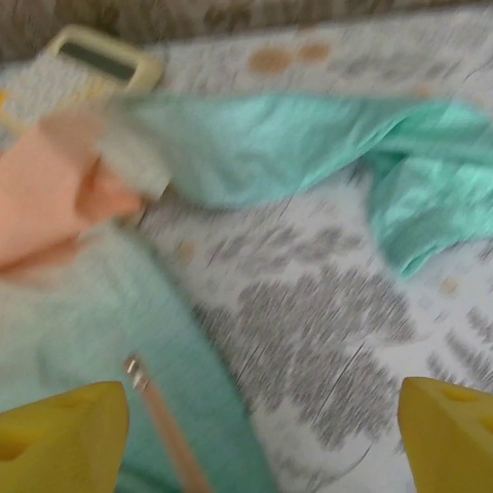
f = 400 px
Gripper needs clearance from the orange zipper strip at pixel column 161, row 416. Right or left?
right
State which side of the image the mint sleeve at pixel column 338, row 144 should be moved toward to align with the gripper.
left
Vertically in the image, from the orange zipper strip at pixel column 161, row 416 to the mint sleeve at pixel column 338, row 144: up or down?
up
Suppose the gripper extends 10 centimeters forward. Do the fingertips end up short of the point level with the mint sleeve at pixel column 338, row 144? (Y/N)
Y
